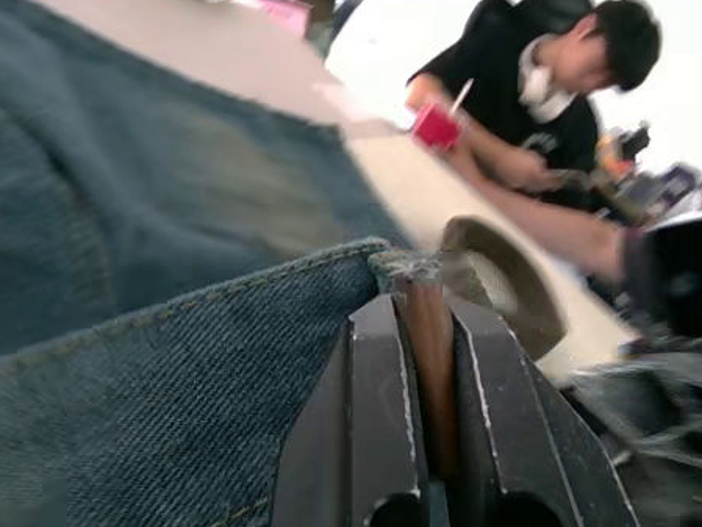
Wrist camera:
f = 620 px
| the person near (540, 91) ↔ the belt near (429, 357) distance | 141.0 cm. |
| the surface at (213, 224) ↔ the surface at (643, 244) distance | 18.2 cm. |
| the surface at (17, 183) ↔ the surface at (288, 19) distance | 83.6 cm. |
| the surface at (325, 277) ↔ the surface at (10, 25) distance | 26.8 cm. |
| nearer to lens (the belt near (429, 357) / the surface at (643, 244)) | The belt near (429, 357). |
